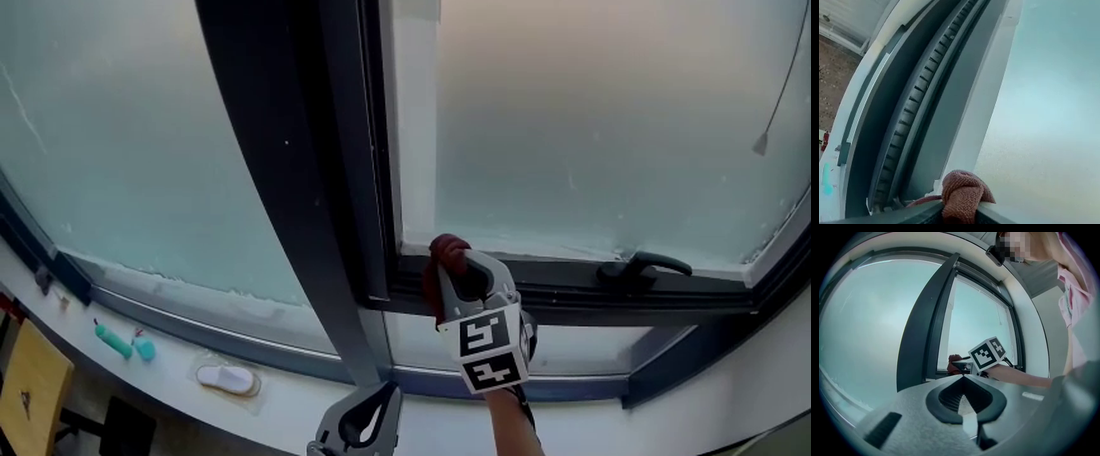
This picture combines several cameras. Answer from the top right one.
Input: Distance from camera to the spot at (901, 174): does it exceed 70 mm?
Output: yes
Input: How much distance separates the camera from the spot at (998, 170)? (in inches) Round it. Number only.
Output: 5
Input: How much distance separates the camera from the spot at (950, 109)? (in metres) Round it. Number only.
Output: 0.17
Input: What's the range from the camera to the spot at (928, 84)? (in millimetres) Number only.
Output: 151
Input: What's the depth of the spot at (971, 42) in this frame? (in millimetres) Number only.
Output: 188
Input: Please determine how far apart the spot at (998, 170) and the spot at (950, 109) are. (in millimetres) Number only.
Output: 99
